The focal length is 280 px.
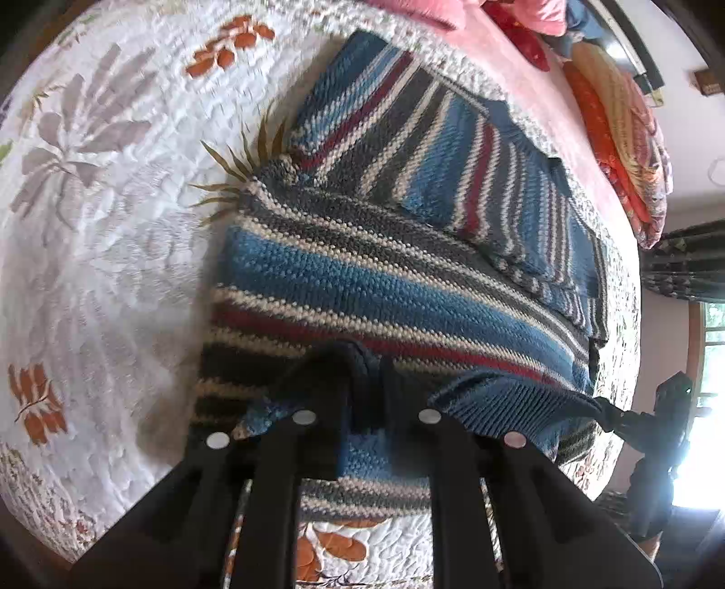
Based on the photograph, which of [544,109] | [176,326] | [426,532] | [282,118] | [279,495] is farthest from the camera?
[544,109]

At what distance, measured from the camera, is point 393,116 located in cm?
17.8

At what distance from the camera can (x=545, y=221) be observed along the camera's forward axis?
0.787 feet

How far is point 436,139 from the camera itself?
190 millimetres

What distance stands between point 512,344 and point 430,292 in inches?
4.07

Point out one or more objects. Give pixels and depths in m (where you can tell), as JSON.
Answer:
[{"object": "white quilt", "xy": [103, 253]}, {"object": "striped knitted sweater", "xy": [384, 272], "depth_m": 0.170}]

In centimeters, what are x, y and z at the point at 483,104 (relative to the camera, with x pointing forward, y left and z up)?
(23.6, -13.5, 21.8)

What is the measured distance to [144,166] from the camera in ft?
0.39

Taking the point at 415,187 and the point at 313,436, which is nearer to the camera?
the point at 313,436

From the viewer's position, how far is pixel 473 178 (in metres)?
0.20

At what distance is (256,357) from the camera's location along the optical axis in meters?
0.14

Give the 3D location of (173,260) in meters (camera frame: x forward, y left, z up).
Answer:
(0.128, 0.106, 0.021)

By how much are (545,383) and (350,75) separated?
0.35 metres

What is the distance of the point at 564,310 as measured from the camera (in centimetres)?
25.5

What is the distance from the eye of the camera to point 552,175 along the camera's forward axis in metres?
0.29

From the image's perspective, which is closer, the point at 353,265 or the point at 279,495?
the point at 279,495

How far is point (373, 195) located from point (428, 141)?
7.5cm

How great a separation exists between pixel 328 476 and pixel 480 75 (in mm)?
441
